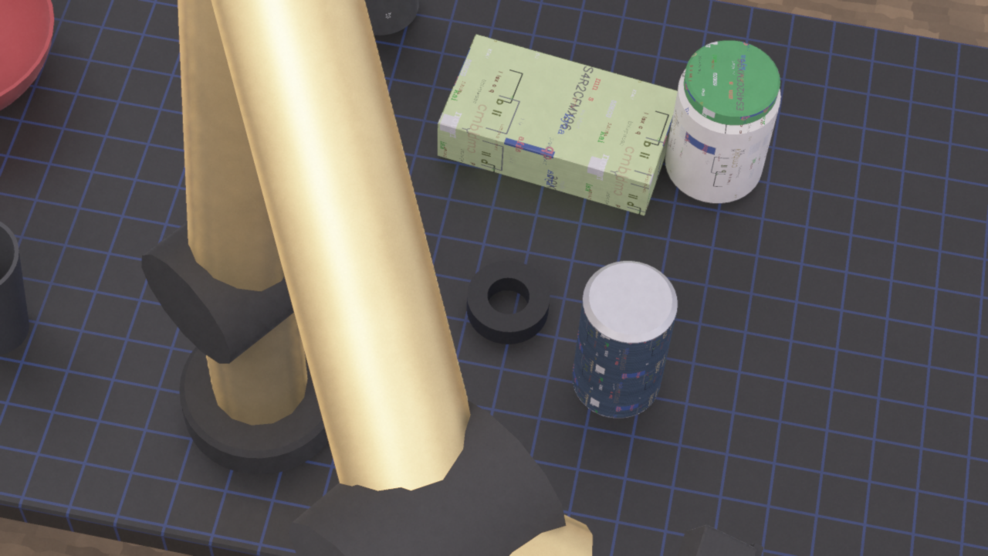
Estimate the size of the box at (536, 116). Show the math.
Physical size ≈ 17.4 cm
Edges: (451, 92), (664, 154)
Apparent size = √((664 - 451)² + (154 - 92)²) = 222 px
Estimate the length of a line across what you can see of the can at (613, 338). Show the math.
Physical size ≈ 6.4 cm
Edges: (578, 333), (668, 346)
Apparent size = √((668 - 578)² + (346 - 333)²) = 91 px
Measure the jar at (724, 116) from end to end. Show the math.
Physical size ≈ 13.2 cm
Edges: (707, 202), (739, 42)
Apparent size = √((739 - 707)² + (202 - 42)²) = 163 px
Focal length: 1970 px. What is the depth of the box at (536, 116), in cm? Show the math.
Depth = focal length · physical size / apparent size = 1970 · 17.4 / 222 = 154.4 cm
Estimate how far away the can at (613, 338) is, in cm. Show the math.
Depth = focal length · physical size / apparent size = 1970 · 6.4 / 91 = 138.5 cm
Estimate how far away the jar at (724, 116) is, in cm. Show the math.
Depth = focal length · physical size / apparent size = 1970 · 13.2 / 163 = 159.5 cm
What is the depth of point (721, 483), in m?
1.430
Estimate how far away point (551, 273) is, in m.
1.518
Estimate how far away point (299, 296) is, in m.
0.896
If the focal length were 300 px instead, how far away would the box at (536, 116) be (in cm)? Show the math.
Depth = focal length · physical size / apparent size = 300 · 17.4 / 222 = 23.5 cm
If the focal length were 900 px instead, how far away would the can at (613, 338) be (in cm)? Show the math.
Depth = focal length · physical size / apparent size = 900 · 6.4 / 91 = 63.3 cm
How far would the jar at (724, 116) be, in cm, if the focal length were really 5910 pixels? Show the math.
Depth = focal length · physical size / apparent size = 5910 · 13.2 / 163 = 478.6 cm
